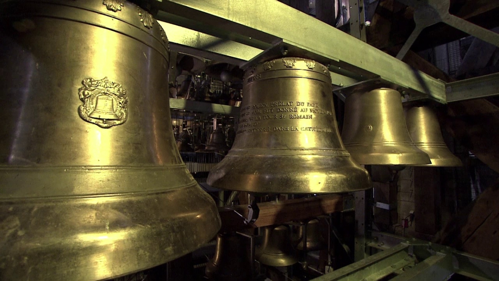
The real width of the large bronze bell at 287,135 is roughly 0.68 metres.
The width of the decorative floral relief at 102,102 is 0.16 metres.
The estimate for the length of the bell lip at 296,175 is 0.73 metres.
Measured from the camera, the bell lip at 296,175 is 1.39 metres away.
